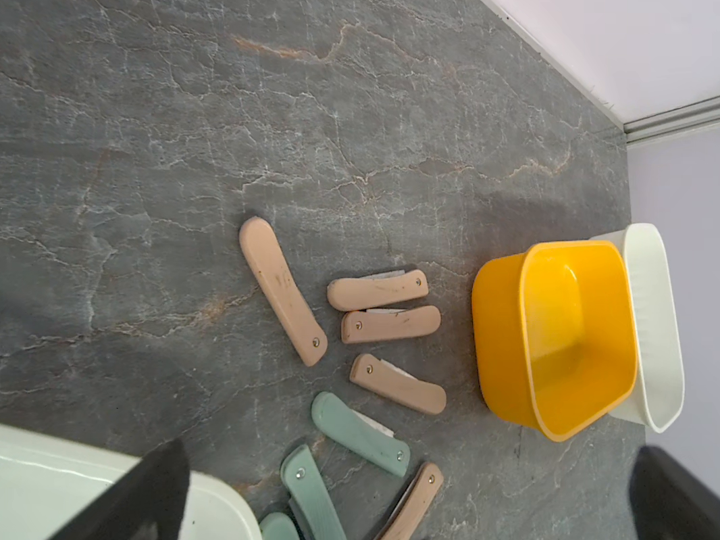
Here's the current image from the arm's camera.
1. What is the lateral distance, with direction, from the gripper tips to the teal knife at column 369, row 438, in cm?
2cm left.
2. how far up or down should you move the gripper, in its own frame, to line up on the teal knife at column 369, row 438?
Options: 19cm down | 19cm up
19cm down
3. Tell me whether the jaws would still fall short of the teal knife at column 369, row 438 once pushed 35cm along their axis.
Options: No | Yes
No
